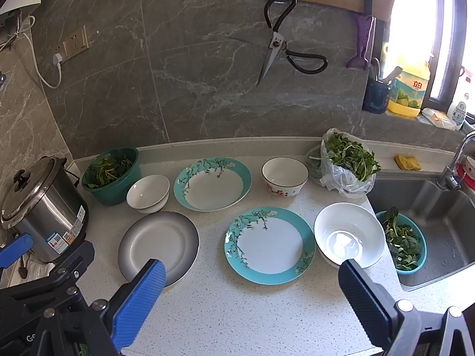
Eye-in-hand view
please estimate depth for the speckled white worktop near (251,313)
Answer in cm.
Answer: Roughly 33 centimetres.
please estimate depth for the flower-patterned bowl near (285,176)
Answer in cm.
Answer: Roughly 53 centimetres.
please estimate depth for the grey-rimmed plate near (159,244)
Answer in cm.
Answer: Roughly 43 centimetres.
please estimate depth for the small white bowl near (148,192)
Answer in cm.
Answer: Roughly 50 centimetres.
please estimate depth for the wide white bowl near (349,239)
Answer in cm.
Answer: Roughly 43 centimetres.
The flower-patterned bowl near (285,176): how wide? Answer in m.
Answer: Roughly 0.11 metres.
